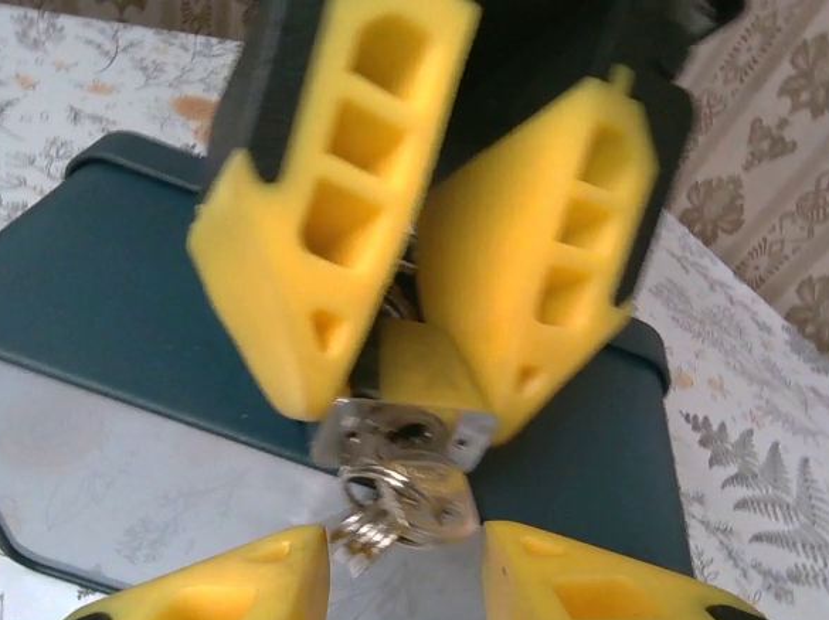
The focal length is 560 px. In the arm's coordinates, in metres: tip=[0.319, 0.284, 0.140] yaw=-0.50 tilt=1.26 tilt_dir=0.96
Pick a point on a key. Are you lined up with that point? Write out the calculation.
Key: pixel (403, 510)
Where the gripper would land if it went straight down: (406, 549)
Error right in the image ≈ -0.005 m
Error up in the image ≈ -0.001 m
Image right, in the arm's axes = (cos(yaw), sin(yaw)) = (cos(-0.50), sin(-0.50)) = (0.878, -0.479)
Image up, in the arm's axes = (-sin(yaw), cos(yaw)) = (0.479, 0.878)
Move = error right * image right + error up * image up = -0.005 * (0.878, -0.479) + (-0.001) * (0.479, 0.878) = (-0.005, 0.002) m
Goal = tip + move = (0.319, 0.284) + (-0.005, 0.002) = (0.314, 0.286) m
Length of the move = sqrt((-0.005)^2 + 0.002^2) = 0.005 m
Lined up (within 0.02 m)? 0.005 < 0.02, so yes
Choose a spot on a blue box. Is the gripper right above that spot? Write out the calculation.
Blue box: pixel (112, 312)
Where the gripper would land if it went straight down: (406, 549)
Error right in the image ≈ -0.061 m
Error up in the image ≈ 0.041 m
Image right, in the arm's axes = (cos(yaw), sin(yaw)) = (cos(-0.50), sin(-0.50)) = (0.878, -0.479)
Image up, in the arm's axes = (-sin(yaw), cos(yaw)) = (0.479, 0.878)
Move = error right * image right + error up * image up = -0.061 * (0.878, -0.479) + 0.041 * (0.479, 0.878) = (-0.034, 0.065) m
Goal = tip + move = (0.319, 0.284) + (-0.034, 0.065) = (0.285, 0.349) m
Length of the move = sqrt((-0.034)^2 + 0.065^2) = 0.073 m
Lined up (within 0.02 m)? 0.073 >= 0.02, so no
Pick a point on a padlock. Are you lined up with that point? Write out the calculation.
Padlock: pixel (417, 371)
Where the gripper would land if it went straight down: (406, 549)
Error right in the image ≈ -0.004 m
Error up in the image ≈ 0.020 m
Image right, in the arm's axes = (cos(yaw), sin(yaw)) = (cos(-0.50), sin(-0.50)) = (0.878, -0.479)
Image up, in the arm's axes = (-sin(yaw), cos(yaw)) = (0.479, 0.878)
Move = error right * image right + error up * image up = -0.004 * (0.878, -0.479) + 0.020 * (0.479, 0.878) = (0.006, 0.019) m
Goal = tip + move = (0.319, 0.284) + (0.006, 0.019) = (0.325, 0.303) m
Length of the move = sqrt(0.006^2 + 0.019^2) = 0.01992 m
Lined up (within 0.02 m)? 0.01992 < 0.02, so yes
